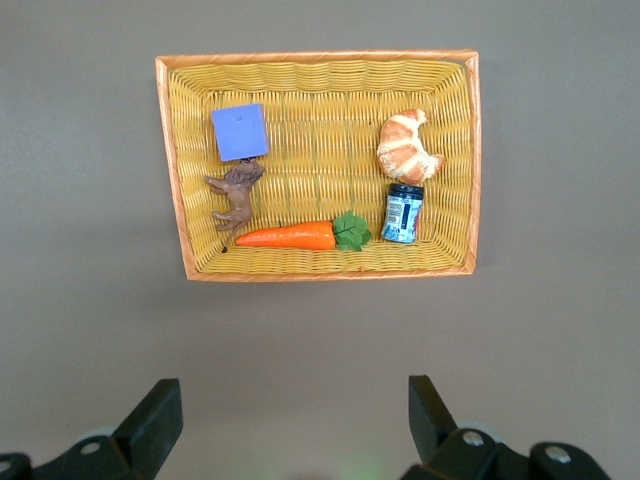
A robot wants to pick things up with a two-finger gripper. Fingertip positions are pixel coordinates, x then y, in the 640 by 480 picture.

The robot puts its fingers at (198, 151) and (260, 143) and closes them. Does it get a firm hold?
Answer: No

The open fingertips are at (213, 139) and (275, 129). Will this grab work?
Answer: Yes

